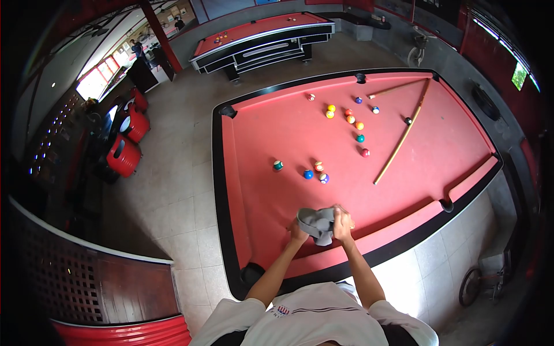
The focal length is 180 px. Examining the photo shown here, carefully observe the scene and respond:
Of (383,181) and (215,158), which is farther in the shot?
(215,158)

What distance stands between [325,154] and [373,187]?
0.939 feet

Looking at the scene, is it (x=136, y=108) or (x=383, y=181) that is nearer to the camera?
(x=383, y=181)

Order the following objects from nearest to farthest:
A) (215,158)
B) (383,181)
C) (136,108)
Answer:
(383,181) → (215,158) → (136,108)

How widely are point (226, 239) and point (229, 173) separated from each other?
32.8 centimetres

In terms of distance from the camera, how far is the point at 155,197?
1780mm

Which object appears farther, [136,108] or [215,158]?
[136,108]

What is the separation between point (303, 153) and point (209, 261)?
1.296 m

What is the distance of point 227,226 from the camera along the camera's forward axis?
740 millimetres

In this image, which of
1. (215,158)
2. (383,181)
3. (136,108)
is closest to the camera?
(383,181)

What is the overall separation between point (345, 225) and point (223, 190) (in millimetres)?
576

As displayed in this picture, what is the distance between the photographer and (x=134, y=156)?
6.820 feet

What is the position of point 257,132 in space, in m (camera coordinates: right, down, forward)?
(-0.128, -0.243, 0.983)

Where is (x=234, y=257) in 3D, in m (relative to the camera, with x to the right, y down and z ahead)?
(-0.190, 0.344, 0.673)

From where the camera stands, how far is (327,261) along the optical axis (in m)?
0.605

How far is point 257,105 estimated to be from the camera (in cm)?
106.6

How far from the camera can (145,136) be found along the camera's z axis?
7.737 feet

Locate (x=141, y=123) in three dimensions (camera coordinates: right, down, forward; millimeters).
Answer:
(-2476, -920, 2355)

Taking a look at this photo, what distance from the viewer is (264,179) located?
2.762 ft

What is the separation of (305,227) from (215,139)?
75.0cm

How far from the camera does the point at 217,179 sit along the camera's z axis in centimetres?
86.1

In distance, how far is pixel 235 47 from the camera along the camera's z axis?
188.1 cm

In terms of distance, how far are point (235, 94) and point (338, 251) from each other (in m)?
2.559
